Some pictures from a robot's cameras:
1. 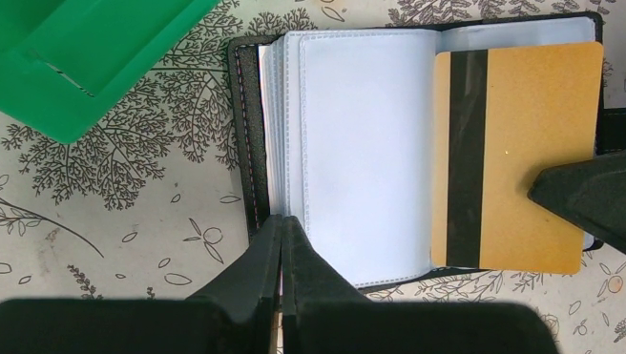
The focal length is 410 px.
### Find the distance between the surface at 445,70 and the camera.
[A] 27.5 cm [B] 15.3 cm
[B] 15.3 cm

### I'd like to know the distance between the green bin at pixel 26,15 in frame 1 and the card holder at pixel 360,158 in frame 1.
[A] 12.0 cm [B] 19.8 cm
[A] 12.0 cm

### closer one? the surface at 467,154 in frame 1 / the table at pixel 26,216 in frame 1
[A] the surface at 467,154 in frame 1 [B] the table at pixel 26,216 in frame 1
[B] the table at pixel 26,216 in frame 1

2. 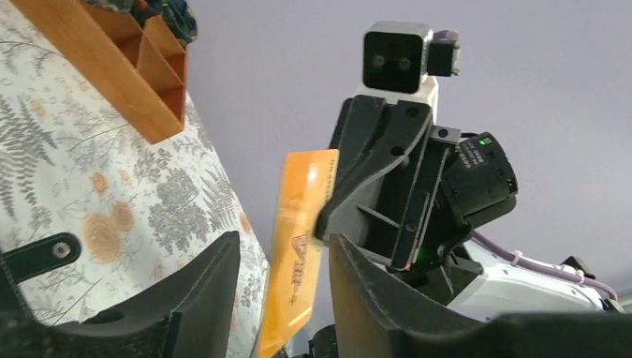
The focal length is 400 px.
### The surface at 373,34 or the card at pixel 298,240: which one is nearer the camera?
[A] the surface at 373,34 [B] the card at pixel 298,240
[B] the card at pixel 298,240

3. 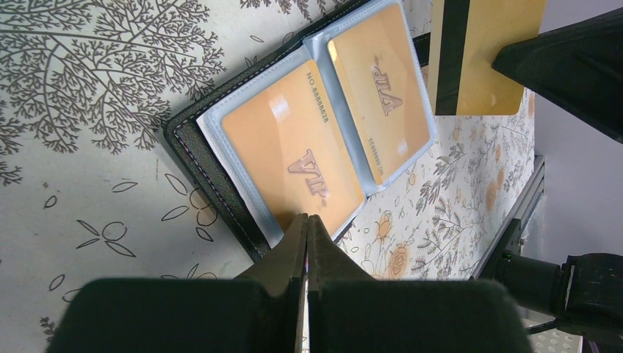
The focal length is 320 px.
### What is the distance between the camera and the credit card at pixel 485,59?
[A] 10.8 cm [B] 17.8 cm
[B] 17.8 cm

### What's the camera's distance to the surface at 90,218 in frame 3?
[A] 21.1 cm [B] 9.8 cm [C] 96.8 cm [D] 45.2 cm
[B] 9.8 cm

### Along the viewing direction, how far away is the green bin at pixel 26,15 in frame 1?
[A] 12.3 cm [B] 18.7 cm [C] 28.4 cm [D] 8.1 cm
[A] 12.3 cm

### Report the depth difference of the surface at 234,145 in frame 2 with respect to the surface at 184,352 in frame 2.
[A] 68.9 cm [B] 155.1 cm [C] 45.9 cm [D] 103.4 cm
[A] 68.9 cm

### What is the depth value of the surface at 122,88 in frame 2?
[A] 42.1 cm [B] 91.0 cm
[A] 42.1 cm

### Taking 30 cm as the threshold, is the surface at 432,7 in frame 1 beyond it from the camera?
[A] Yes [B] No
[B] No

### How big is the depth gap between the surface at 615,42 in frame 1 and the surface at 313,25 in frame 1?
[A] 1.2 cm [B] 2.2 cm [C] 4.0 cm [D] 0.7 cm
[C] 4.0 cm

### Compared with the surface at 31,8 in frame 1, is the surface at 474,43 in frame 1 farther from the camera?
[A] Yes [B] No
[A] Yes

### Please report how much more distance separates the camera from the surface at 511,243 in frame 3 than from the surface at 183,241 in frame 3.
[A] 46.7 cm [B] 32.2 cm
[B] 32.2 cm

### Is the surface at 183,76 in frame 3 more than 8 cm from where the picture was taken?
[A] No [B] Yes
[B] Yes

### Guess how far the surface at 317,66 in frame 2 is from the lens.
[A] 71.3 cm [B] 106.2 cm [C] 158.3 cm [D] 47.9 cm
[A] 71.3 cm

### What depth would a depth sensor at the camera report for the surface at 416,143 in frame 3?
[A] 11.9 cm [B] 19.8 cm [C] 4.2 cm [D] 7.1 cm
[B] 19.8 cm

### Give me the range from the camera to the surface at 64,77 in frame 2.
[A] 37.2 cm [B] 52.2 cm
[A] 37.2 cm

